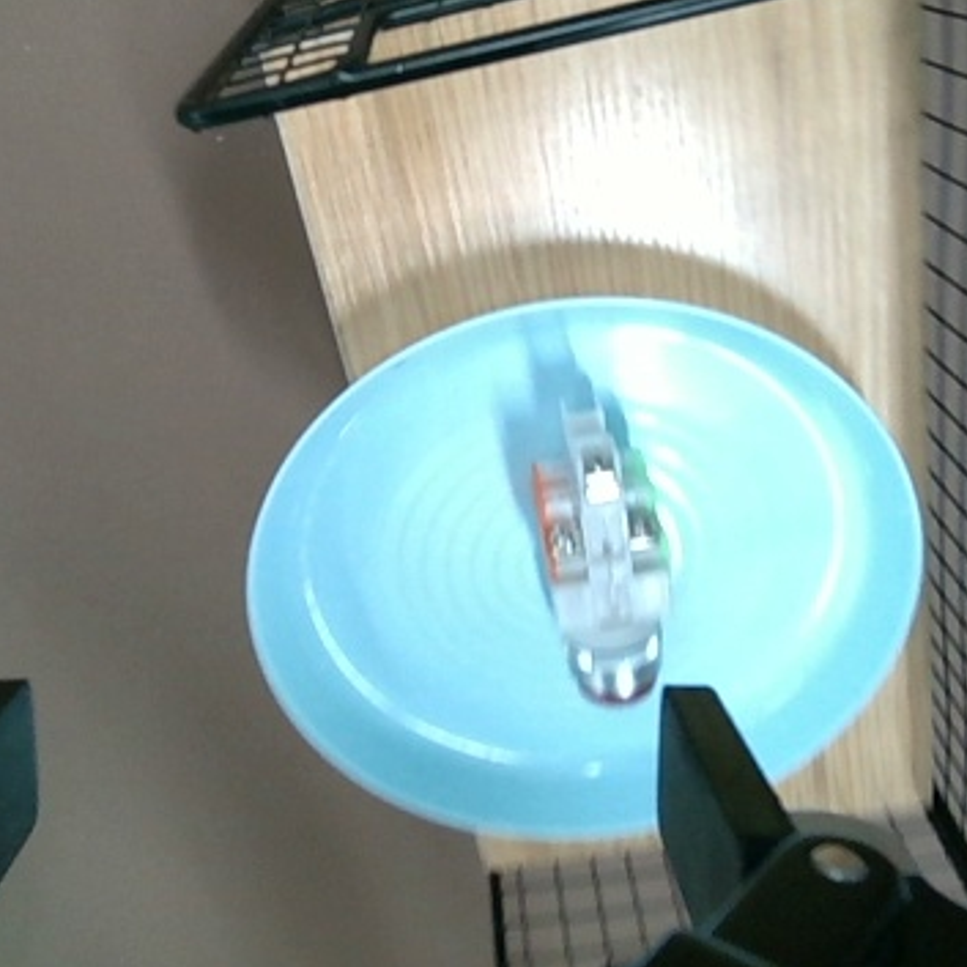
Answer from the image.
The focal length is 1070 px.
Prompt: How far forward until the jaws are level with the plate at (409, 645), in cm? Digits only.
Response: 15.7

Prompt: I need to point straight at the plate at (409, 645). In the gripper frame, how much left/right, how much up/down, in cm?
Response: right 0.9 / down 4.4

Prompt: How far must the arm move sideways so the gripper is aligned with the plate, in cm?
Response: right 0.9

